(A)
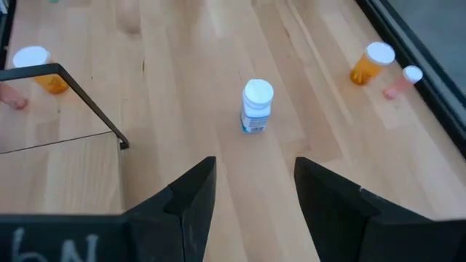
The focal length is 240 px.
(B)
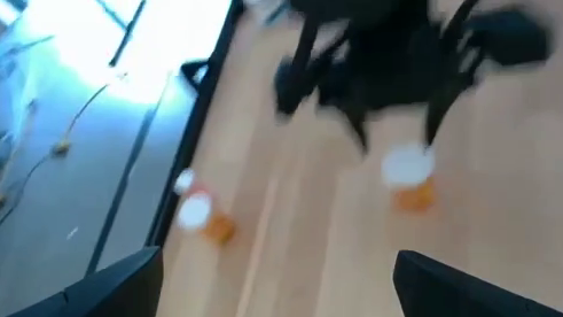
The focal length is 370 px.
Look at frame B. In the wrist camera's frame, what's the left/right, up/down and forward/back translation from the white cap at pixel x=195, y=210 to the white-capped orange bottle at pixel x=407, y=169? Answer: 210 mm to the right, then 40 mm up, then 105 mm back
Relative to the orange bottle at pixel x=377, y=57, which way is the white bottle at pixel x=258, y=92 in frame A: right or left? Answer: left
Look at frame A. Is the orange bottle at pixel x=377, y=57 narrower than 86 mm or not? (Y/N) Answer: Y
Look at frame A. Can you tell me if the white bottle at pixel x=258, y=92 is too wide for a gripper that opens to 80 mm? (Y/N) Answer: N
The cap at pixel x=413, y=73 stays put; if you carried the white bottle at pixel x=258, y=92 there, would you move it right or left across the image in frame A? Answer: right
